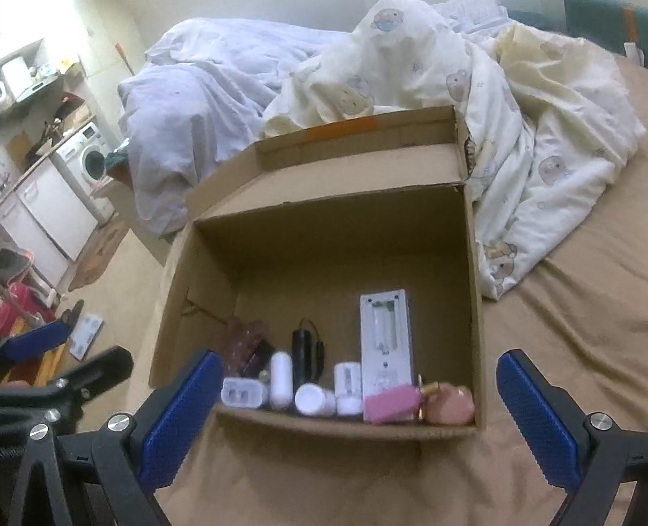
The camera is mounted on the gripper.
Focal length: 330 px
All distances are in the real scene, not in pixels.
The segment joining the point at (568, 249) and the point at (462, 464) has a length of 249mm.
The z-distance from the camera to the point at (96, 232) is 2339mm.
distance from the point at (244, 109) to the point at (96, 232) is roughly 2443mm
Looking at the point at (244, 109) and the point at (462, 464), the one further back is the point at (244, 109).
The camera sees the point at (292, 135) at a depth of 438mm.
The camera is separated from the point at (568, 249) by 286mm.
